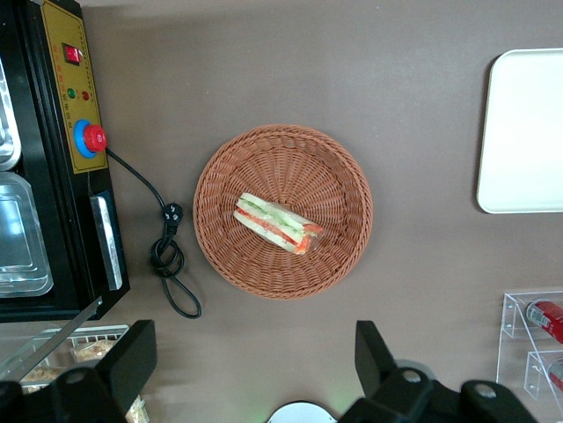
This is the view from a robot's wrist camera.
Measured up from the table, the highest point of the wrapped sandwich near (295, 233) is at 13 centimetres.
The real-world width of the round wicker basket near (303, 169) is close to 29 centimetres.
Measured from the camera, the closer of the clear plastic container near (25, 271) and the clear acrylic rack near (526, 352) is the clear plastic container.
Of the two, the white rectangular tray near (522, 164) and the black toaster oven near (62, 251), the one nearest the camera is the black toaster oven.
